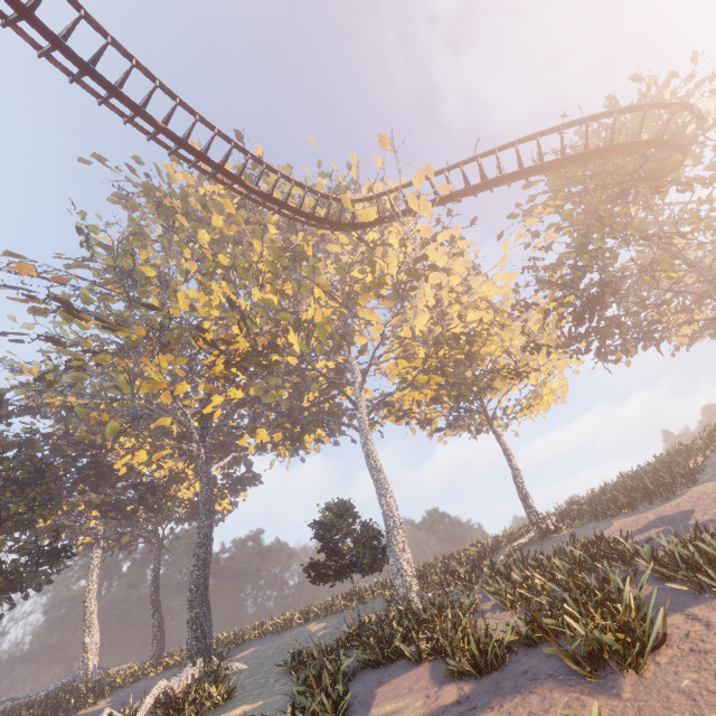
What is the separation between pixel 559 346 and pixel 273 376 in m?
19.9

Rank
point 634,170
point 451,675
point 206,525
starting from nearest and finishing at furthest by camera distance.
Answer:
point 451,675
point 634,170
point 206,525

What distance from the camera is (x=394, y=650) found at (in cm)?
1289

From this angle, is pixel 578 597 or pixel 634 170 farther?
pixel 634 170

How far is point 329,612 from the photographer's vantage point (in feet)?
83.9

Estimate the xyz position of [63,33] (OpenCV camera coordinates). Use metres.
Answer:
(-9.64, -10.62, 11.70)

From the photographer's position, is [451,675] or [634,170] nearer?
[451,675]

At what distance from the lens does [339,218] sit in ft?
70.0

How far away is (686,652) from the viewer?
618 centimetres

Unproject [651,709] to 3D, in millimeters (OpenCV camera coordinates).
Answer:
(4416, 5290, 5383)

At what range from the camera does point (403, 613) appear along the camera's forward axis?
1575 cm

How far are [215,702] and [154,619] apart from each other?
24.0m

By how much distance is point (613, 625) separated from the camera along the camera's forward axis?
7.22 meters

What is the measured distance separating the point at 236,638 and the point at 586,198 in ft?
125

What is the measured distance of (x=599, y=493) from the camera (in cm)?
2486

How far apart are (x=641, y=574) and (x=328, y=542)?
16060 mm

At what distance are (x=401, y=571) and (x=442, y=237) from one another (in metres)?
18.9

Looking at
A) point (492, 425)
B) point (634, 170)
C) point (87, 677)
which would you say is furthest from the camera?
point (87, 677)

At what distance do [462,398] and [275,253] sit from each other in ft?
53.7

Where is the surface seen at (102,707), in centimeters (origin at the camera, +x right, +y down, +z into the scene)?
(-1620, 2216, 2269)

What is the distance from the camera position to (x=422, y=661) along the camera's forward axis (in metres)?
10.9

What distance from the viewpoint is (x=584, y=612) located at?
819cm

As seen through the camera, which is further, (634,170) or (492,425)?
(492,425)
